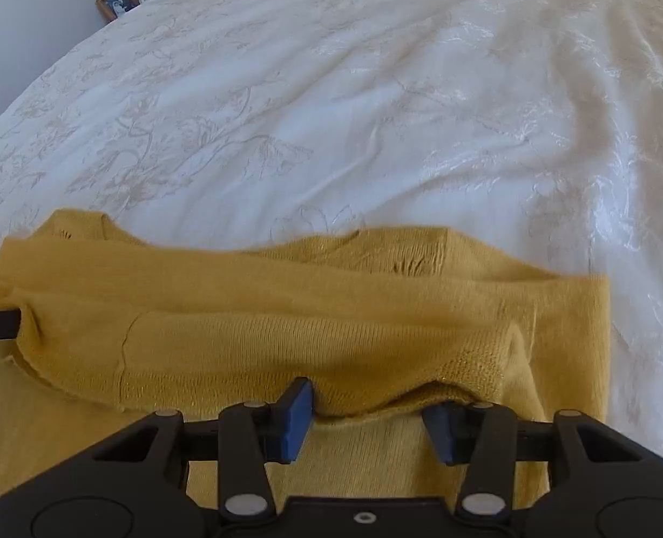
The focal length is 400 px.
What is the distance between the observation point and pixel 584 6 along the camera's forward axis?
45.5cm

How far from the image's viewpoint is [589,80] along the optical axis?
0.298m

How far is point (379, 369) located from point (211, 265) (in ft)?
0.380

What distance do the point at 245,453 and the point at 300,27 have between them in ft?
1.778

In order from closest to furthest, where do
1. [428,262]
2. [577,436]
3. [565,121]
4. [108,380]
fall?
1. [577,436]
2. [108,380]
3. [428,262]
4. [565,121]

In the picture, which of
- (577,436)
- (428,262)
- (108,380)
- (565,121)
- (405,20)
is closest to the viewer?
(577,436)

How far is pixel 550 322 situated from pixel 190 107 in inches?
14.53

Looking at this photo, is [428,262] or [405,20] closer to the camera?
[428,262]

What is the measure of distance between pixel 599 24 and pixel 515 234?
1.617 feet

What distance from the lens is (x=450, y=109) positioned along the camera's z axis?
0.892ft

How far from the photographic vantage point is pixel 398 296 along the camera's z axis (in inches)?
6.14

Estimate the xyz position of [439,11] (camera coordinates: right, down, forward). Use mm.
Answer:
(137, -352, 451)

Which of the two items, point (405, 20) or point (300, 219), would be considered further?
point (405, 20)

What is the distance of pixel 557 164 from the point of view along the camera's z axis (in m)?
0.225

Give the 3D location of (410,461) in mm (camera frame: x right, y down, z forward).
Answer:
(29, 73, 139)

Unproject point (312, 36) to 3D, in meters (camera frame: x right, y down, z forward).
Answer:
(-0.029, -0.290, 0.443)

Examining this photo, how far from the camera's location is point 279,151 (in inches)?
10.77

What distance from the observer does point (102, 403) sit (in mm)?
152

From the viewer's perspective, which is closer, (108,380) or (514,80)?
(108,380)

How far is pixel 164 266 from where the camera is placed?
0.685ft

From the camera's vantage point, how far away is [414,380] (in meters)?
0.116

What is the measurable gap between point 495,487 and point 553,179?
0.696ft

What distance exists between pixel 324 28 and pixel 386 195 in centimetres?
35.9
